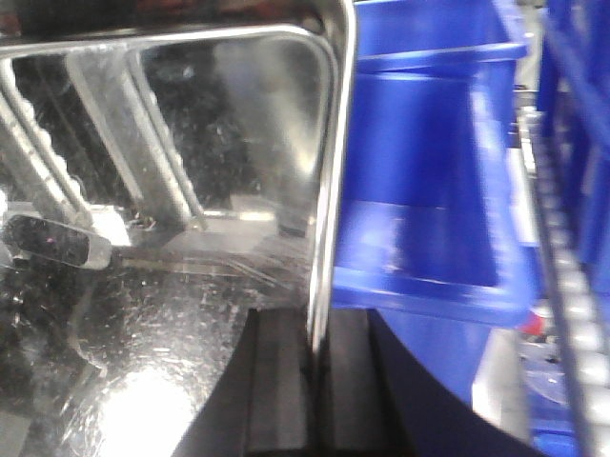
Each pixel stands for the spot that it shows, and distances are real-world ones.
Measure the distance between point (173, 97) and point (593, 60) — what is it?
0.438 metres

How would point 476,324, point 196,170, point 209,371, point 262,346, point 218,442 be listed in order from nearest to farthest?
point 218,442 < point 262,346 < point 209,371 < point 196,170 < point 476,324

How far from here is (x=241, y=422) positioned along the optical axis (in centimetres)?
7.7

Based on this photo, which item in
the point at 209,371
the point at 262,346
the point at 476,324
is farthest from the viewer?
the point at 476,324

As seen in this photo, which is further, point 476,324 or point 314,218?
point 476,324

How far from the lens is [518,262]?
276 mm

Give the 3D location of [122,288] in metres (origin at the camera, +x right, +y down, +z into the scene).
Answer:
(-0.081, 0.033, 0.212)

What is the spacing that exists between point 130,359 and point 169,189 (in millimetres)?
77

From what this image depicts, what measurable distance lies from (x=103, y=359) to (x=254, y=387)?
13.5cm

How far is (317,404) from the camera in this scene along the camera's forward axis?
0.303 feet

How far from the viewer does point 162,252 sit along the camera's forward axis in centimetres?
21.4

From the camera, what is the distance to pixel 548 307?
1.562 feet

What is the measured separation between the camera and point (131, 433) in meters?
0.171

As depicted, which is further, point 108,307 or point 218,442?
point 108,307

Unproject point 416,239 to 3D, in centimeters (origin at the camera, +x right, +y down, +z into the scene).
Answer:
(14.2, 3.3, 59.3)

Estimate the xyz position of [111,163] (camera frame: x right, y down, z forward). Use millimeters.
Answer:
(-93, -24, 228)

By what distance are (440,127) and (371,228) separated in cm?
15.3

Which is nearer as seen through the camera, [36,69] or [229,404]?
[229,404]

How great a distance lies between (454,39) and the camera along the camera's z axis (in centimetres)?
82.2

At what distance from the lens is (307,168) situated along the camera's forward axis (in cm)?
18.3

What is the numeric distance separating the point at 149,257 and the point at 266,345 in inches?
5.16

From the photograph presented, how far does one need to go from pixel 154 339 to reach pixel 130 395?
0.072 ft

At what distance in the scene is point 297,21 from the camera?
17.8 centimetres
